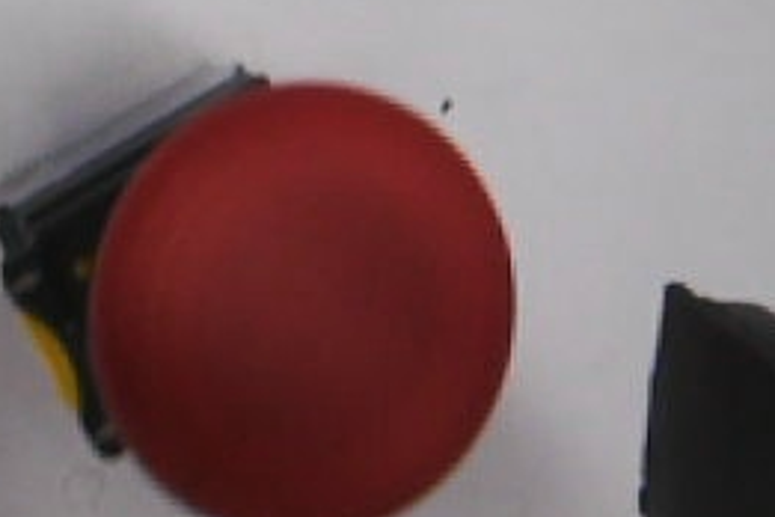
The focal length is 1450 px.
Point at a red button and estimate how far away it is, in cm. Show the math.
Location: (307, 274)
Endpoints: (93, 310), (512, 310)
Span in the image = 512 - 93 = 419 px
Physical span ≈ 3.8 cm
Depth = focal length · physical span / span in the image = 1450 · 3.8 / 419 = 13.2 cm
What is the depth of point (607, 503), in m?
0.215
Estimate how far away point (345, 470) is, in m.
0.126
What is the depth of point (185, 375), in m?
0.123
